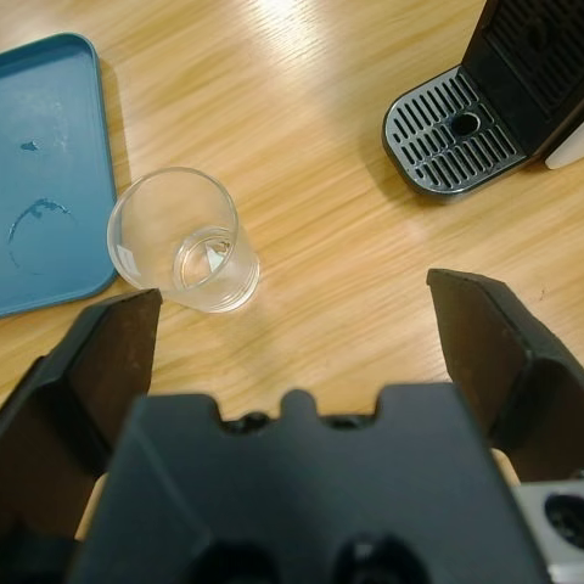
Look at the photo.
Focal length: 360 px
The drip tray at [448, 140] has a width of 7.7 centimetres.
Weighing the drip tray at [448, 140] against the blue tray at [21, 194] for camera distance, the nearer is the drip tray.
